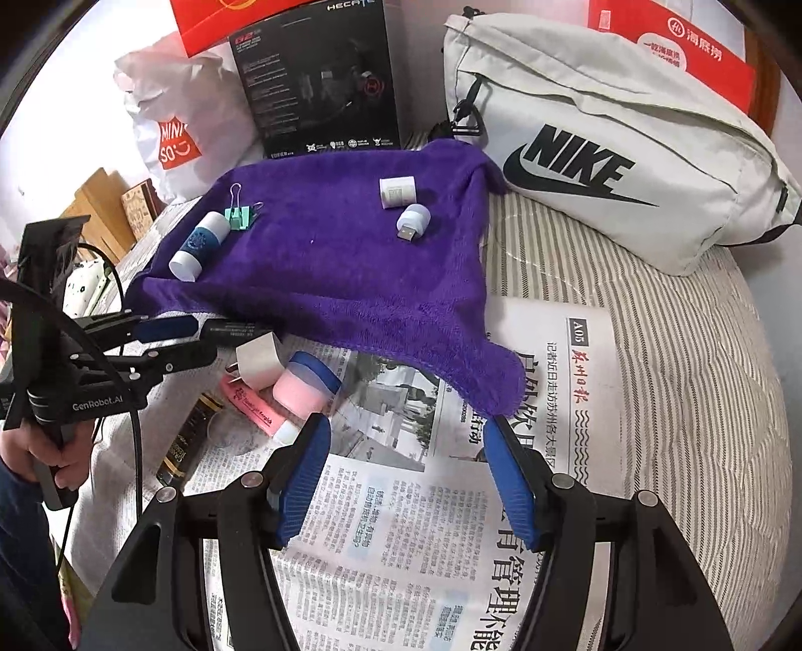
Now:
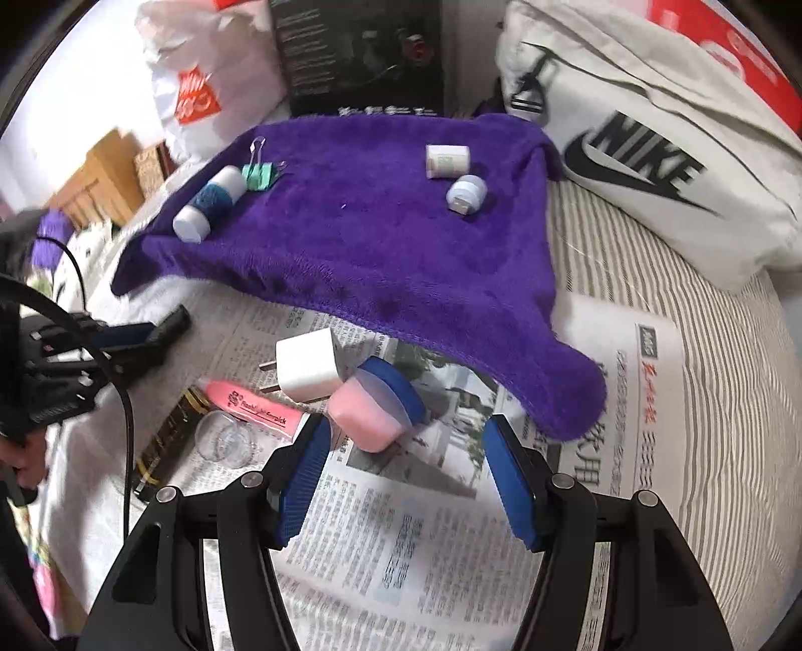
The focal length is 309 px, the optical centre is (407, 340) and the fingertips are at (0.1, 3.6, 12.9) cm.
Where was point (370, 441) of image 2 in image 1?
[337, 430]
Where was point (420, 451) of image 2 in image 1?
[378, 436]
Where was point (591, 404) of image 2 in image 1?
[516, 390]
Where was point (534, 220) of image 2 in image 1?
[468, 238]
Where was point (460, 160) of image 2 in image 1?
[408, 191]
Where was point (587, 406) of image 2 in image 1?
[513, 393]
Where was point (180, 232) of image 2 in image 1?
[176, 273]
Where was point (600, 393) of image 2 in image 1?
[523, 381]
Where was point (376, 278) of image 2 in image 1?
[333, 305]
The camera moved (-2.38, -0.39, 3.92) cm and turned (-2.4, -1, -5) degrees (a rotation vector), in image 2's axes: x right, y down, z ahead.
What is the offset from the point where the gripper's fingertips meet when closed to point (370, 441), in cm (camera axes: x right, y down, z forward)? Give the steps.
Same point in image 1: (337, 430)
Lens distortion: too large to triangulate
Depth: about 12.5 cm
Right of the camera: about -1.6 cm
Down from the camera: about 4.3 cm
Offset = (right, down, depth) - fingertips = (-1.6, 4.3, 12.5) - (0.1, 3.6, 12.9) = (-1.7, 0.7, -0.4) cm
Would the fingertips close on that exact spot? yes
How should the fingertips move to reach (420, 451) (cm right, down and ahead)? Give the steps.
Same point in image 1: (378, 436)
Lens distortion: small
Corrected for the turn = (378, 436) rotated by (2.4, 1, 5) degrees = (376, 419)
Shift in x = 376 - 420 = -44 px
Pixels from centre = 376 - 407 = -31 px
Depth = (focal length * move right - pixels from centre * move ahead) / shift = (309 * (-2.38) - (-31) * 3.92) / (-44) = (-735.42 - (-121.52)) / (-44) = -613.9 / (-44) = 14.0 cm
Right of the camera: about 0.6 cm
Down from the camera: about 5.2 cm
Offset = (right, down, depth) - fingertips = (0.6, 5.2, 14.0) - (0.1, 3.6, 12.9) = (0.5, 1.6, 1.1) cm
Would the fingertips close on that exact spot? maybe
